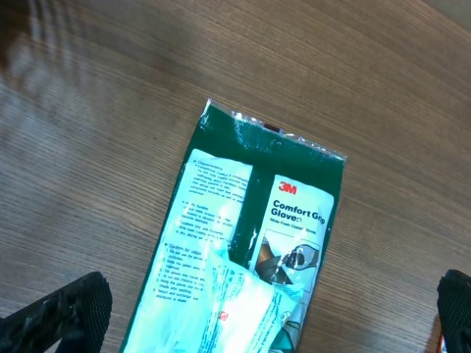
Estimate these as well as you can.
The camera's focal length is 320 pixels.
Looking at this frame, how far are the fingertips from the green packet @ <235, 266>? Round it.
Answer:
Approximately 16 cm
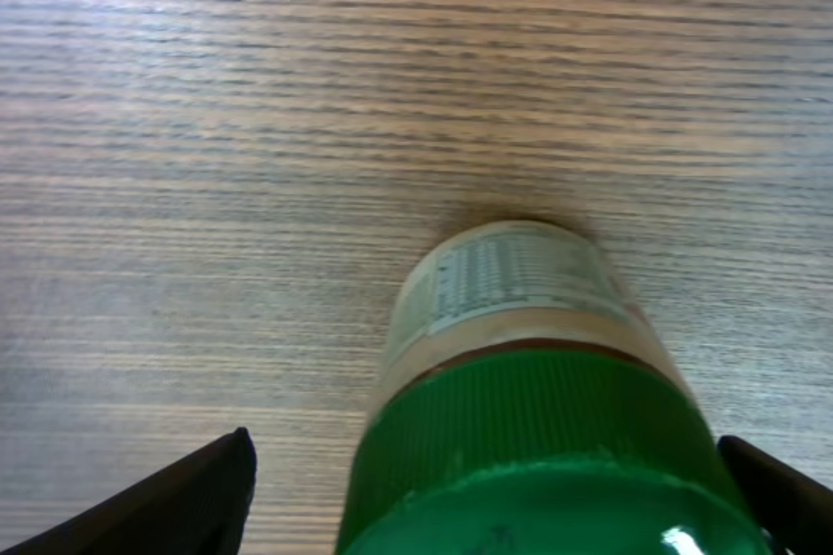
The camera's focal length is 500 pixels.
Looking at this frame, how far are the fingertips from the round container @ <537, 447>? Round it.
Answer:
Approximately 3 cm
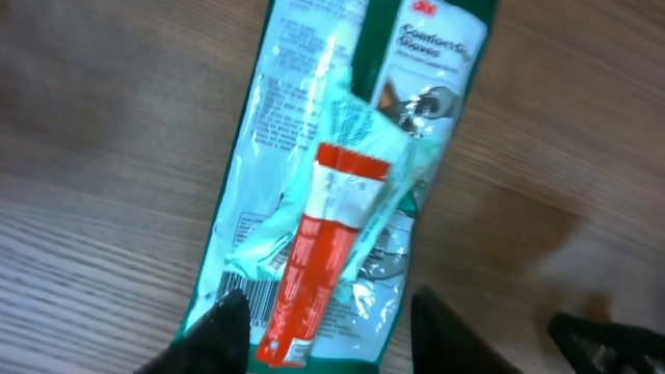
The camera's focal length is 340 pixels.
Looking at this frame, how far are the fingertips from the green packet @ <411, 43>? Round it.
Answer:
Approximately 17 cm
